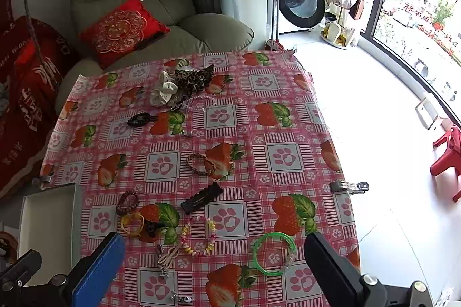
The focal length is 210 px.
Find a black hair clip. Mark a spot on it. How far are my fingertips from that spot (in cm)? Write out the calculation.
Where the fingertips would meet: at (215, 232), depth ≈ 12.9 cm
Black hair clip: at (201, 203), depth ≈ 38.9 cm
Ahead = object depth − fingertip depth = 38.9 − 12.9 = 26.0 cm
Right of the fingertips ≈ -2.3 cm
Down from the fingertips ≈ 1.7 cm
Total distance = √(ahead² + right² + down²) = √(26.0² + (-2.3)² + 1.7²) = 26.2 cm
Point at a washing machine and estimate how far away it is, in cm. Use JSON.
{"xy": [298, 1], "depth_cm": 129.0}
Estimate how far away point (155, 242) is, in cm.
36.7
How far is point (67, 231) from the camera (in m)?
0.383
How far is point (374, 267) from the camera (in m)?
0.786
